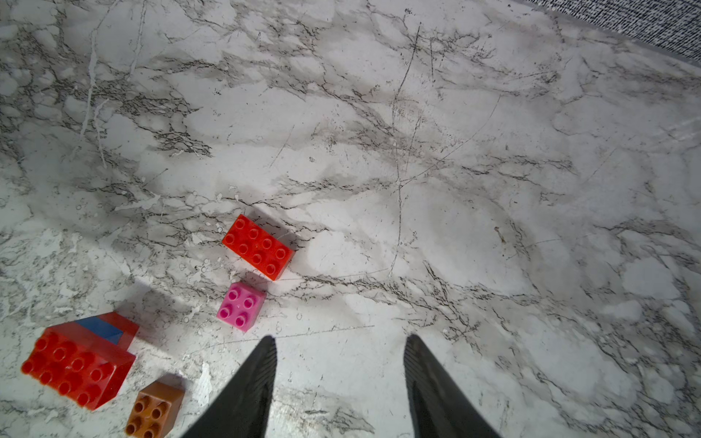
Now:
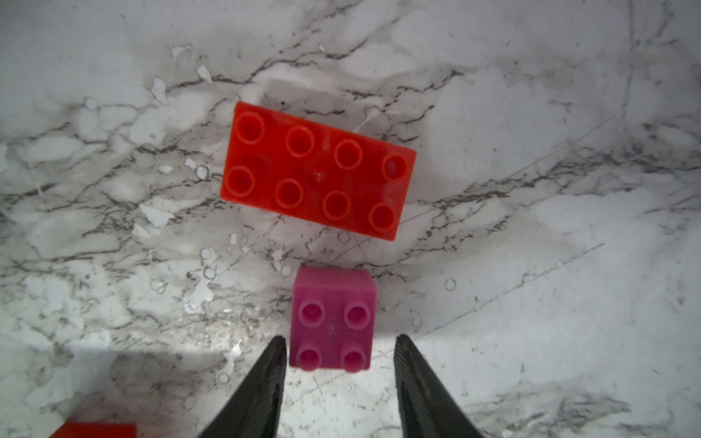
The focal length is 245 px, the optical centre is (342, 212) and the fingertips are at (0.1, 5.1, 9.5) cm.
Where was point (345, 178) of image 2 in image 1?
[263, 251]
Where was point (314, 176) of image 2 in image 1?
[253, 246]
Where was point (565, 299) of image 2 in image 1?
[351, 347]
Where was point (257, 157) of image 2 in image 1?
[238, 233]
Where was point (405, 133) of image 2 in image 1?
[300, 244]
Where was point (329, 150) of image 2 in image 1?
[261, 240]
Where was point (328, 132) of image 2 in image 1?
[263, 234]
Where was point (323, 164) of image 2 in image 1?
[258, 243]
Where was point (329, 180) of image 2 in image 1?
[258, 250]
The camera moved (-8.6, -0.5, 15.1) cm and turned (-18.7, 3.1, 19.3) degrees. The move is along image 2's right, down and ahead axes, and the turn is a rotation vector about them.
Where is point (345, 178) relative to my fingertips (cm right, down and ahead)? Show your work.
Match in image 1: (263, 251)
Lens distortion: small
Without the rotation = (263, 251) rotated by (18.7, -3.1, -19.3) degrees = (254, 198)
Parallax in x = 254 − 345 = -91 px
Pixels from centre = 254 − 342 = -88 px
Depth = (focal length × move right − pixels from centre × move ahead) ÷ parallax = (245 × (-8.6) − (-88) × 15.1) ÷ (-91) = (-2107 − (-1328.8)) ÷ (-91) = -778.2 ÷ (-91) = 8.6 cm
Right of the camera = (x − centre x) × depth ÷ focal length = (345 − 342) × 8.6 ÷ 245 = 0.1 cm
Down from the camera = (y − centre y) × depth ÷ focal length = (178 − 212) × 8.6 ÷ 245 = -1.2 cm
From the fingertips = (right, down, depth) − fingertips = (0.1, -1.2, 8.6) − (0.1, 5.1, 9.5) = (0.0, -6.3, -0.9) cm
Would the fingertips close on that exact spot? no
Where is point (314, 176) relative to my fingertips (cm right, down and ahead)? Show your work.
Match in image 1: (253, 246)
Lens distortion: small
Without the rotation = (253, 246) rotated by (18.7, -3.1, -19.3) degrees = (242, 197)
Parallax in x = 242 − 314 = -72 px
Pixels from centre = 242 − 342 = -100 px
Depth = (focal length × move right − pixels from centre × move ahead) ÷ parallax = (245 × (-8.6) − (-100) × 15.1) ÷ (-72) = (-2107 − (-1510)) ÷ (-72) = -597 ÷ (-72) = 8.3 cm
Right of the camera = (x − centre x) × depth ÷ focal length = (314 − 342) × 8.3 ÷ 245 = -0.9 cm
Down from the camera = (y − centre y) × depth ÷ focal length = (176 − 212) × 8.3 ÷ 245 = -1.2 cm
From the fingertips = (right, down, depth) − fingertips = (-0.9, -1.2, 8.3) − (0.1, 5.1, 9.5) = (-1.0, -6.3, -1.2) cm
Would the fingertips close on that exact spot? no
